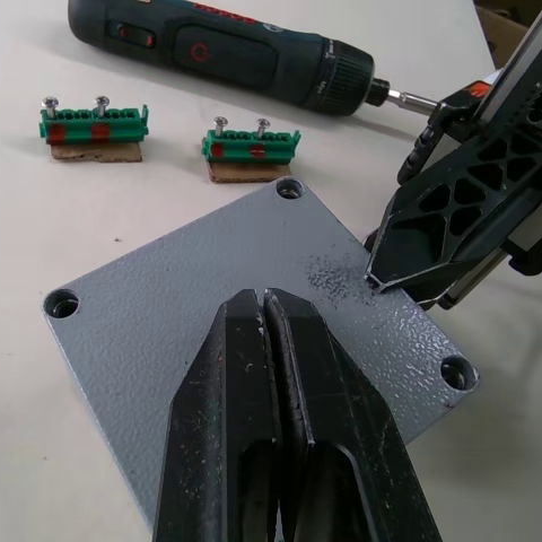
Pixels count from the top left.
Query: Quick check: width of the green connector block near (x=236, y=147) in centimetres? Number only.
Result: 1.5
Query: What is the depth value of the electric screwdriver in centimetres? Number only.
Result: 24.4
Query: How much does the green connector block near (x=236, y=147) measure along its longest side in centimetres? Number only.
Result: 4.7
